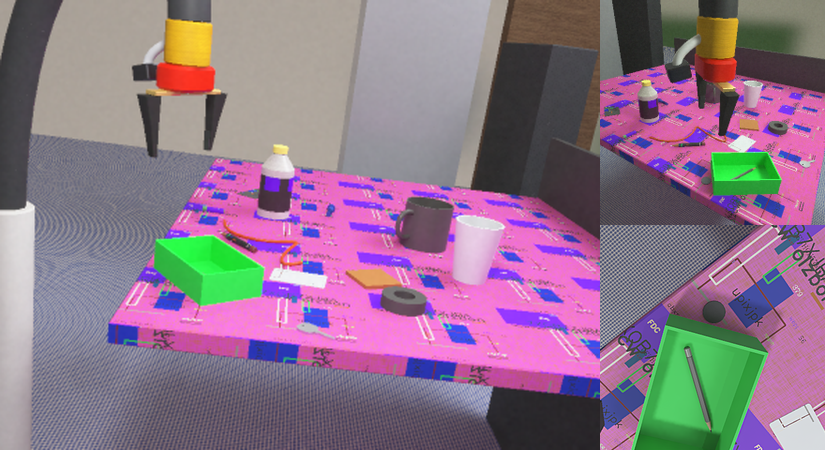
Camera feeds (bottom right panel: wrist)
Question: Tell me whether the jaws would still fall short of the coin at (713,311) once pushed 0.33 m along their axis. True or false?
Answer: False.

